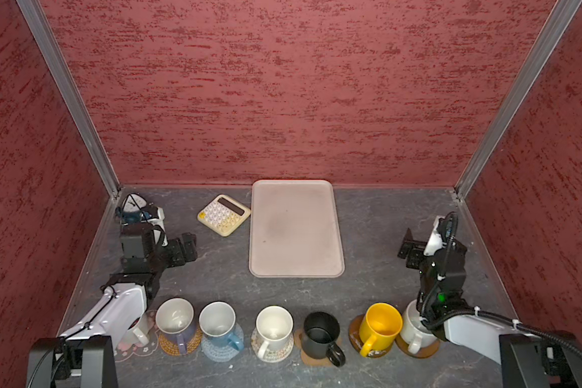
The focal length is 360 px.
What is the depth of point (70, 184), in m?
1.024
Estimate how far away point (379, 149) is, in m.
1.138
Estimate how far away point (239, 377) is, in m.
0.853
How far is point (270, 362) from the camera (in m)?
0.874
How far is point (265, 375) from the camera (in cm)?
85.8
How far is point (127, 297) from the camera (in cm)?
59.7
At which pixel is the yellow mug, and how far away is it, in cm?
(380, 325), 90.0 cm
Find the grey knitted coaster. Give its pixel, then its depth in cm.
(227, 353), 88.3 cm
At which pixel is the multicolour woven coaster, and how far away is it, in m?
(272, 354), 0.875 m
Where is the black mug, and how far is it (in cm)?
(320, 329), 90.1 cm
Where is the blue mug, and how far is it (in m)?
(217, 320), 0.887 m
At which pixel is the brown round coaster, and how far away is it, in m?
(425, 351), 0.876 m
